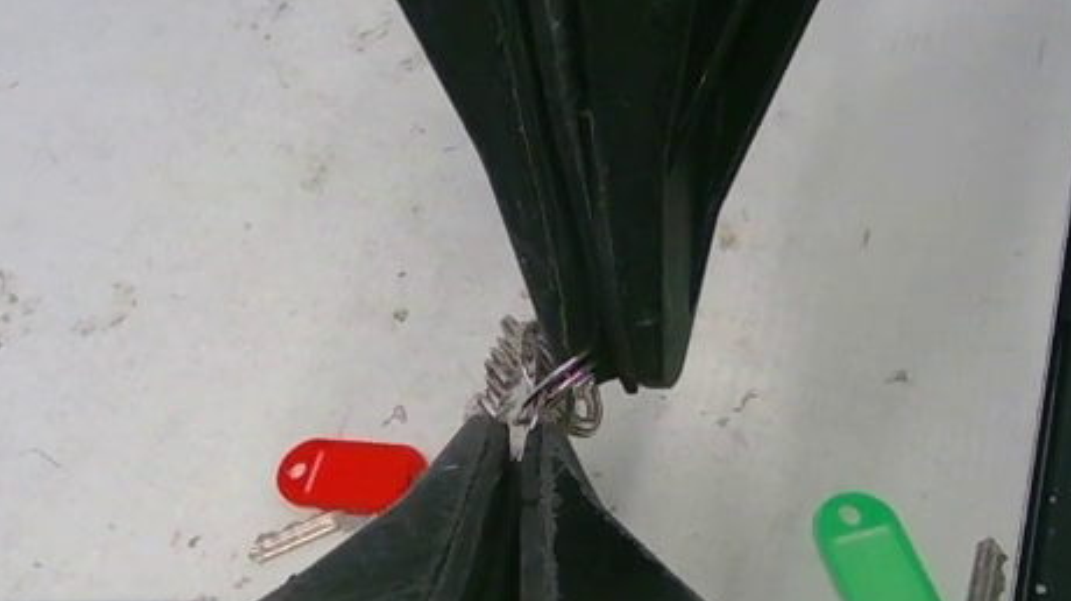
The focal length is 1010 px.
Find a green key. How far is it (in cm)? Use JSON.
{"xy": [869, 557], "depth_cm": 25.7}
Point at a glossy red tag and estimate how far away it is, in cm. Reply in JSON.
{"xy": [350, 476], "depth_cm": 29.7}
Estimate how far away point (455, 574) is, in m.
0.088
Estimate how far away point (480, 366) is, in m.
0.314
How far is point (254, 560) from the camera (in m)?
0.293
